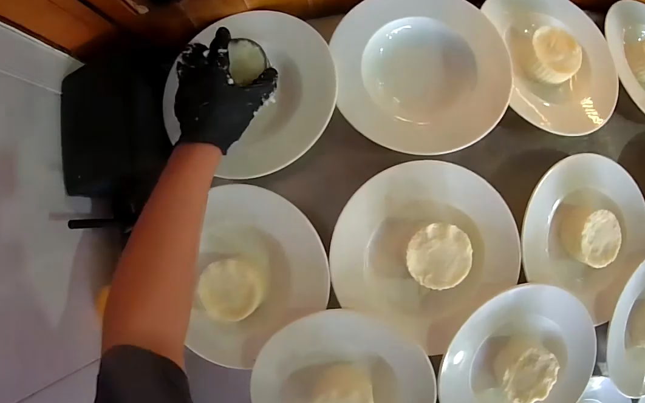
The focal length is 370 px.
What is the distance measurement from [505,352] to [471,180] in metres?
0.259

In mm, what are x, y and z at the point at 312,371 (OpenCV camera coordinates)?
(-15, 231, 473)

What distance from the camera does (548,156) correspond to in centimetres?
50.5

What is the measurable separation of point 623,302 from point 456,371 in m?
0.292

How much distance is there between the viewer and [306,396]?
474 millimetres

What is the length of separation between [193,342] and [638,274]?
2.297 ft

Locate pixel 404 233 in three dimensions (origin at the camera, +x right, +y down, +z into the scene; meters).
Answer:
(0.106, 0.040, 0.472)

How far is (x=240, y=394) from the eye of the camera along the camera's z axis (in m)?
0.555

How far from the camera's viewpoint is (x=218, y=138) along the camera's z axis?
40.5 centimetres

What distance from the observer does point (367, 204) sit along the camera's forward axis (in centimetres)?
47.8

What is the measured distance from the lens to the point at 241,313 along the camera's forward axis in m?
0.471

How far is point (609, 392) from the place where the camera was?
0.430 m

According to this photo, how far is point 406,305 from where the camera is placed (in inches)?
18.28

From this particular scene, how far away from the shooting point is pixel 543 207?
44.8cm

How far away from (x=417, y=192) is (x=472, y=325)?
0.189 m

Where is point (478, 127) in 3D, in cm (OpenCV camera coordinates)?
(20.4, -10.3, 45.8)
